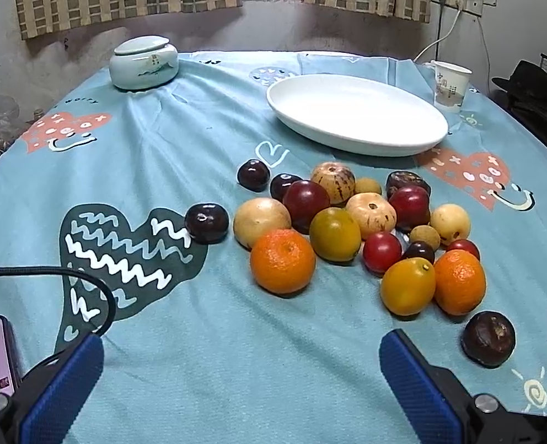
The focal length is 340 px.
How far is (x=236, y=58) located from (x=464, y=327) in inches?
26.68

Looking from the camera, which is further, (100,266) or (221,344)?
(100,266)

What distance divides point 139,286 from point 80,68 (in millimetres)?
1302

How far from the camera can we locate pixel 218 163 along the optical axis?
1.192ft

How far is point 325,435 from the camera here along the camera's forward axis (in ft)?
0.52

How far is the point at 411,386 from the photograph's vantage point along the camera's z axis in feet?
0.28

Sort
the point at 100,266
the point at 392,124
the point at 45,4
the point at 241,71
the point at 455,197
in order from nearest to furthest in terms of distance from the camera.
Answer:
the point at 100,266 < the point at 455,197 < the point at 392,124 < the point at 241,71 < the point at 45,4

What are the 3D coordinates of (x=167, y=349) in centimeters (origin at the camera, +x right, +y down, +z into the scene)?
(-6.5, 8.0, 19.4)

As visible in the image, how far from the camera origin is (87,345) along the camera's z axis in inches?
3.47

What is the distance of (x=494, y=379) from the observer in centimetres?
17.7

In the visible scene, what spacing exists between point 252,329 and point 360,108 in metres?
0.41

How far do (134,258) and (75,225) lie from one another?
7.4 cm

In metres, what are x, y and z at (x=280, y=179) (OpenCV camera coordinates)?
(0.007, -0.039, 0.308)

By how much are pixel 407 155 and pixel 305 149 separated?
122 mm

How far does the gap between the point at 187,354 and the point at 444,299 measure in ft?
0.58

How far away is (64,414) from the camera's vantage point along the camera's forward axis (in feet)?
0.22

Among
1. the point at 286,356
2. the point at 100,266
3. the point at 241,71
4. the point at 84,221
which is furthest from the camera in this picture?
the point at 241,71

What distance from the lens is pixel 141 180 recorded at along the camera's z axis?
0.33m

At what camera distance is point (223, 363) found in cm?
19.0

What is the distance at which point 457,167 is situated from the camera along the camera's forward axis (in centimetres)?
38.9

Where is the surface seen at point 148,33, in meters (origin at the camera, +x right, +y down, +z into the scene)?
(-0.455, -0.723, 1.077)

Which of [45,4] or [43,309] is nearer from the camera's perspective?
[43,309]

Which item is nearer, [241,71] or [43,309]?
[43,309]
